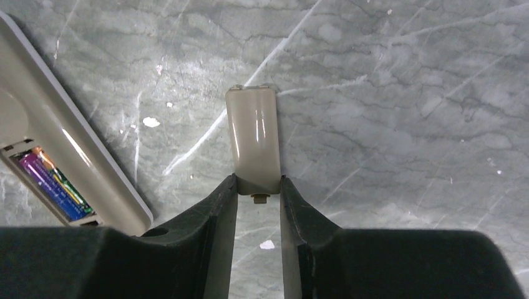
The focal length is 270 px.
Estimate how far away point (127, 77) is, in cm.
13.0
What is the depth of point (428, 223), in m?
0.165
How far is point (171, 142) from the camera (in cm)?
14.7
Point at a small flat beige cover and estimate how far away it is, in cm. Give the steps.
Position in the image: (252, 134)
Edge pixels: (230, 145), (278, 142)
Span in pixels = sqrt((278 - 230)^2 + (145 - 142)^2) = 48 px
True span: about 2.4 cm
Depth = focal length * true span / span in pixels = 270 * 2.4 / 48 = 13.5 cm
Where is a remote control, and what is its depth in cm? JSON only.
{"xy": [37, 118], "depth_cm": 12.2}
